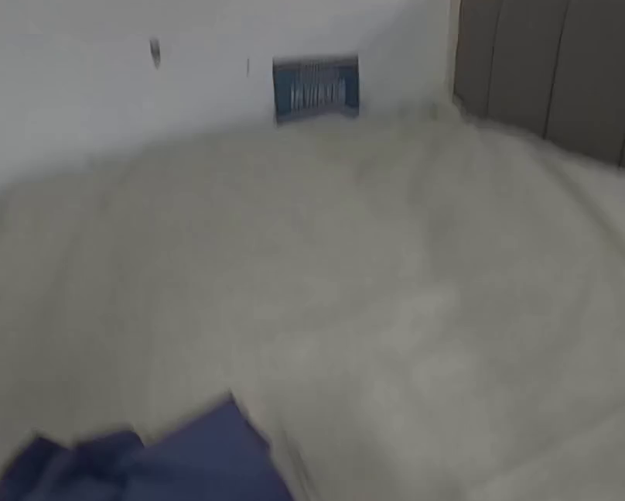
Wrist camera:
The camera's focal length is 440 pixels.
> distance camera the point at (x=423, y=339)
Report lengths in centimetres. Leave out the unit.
25.6
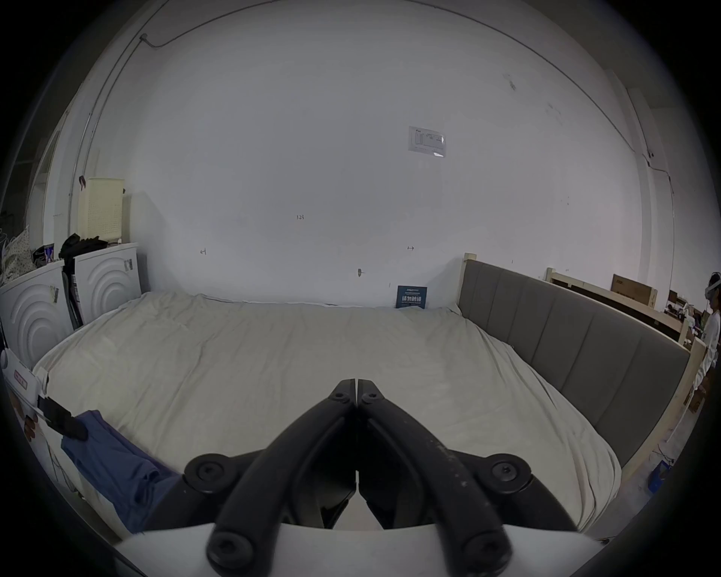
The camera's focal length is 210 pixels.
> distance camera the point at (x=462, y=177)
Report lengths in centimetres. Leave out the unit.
105.8
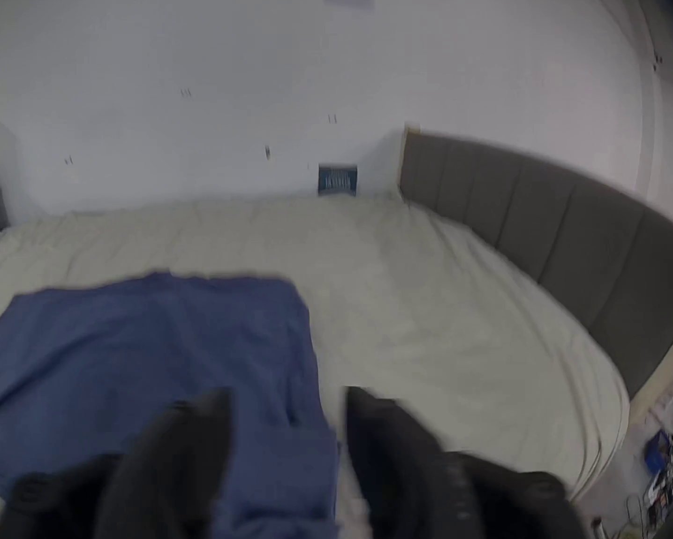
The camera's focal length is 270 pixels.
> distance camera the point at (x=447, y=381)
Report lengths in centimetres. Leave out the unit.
32.7
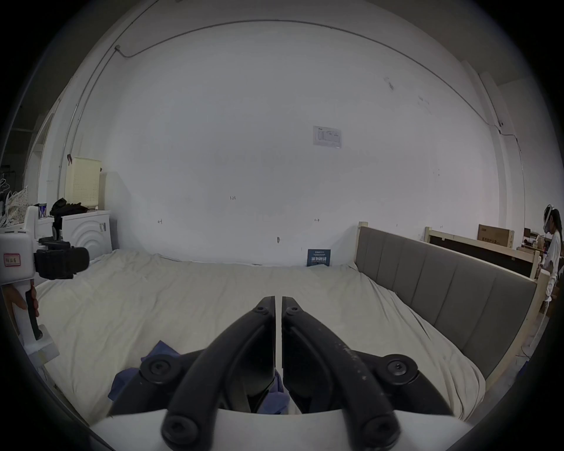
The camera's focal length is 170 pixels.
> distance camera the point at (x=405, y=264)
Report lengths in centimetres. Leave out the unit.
60.6
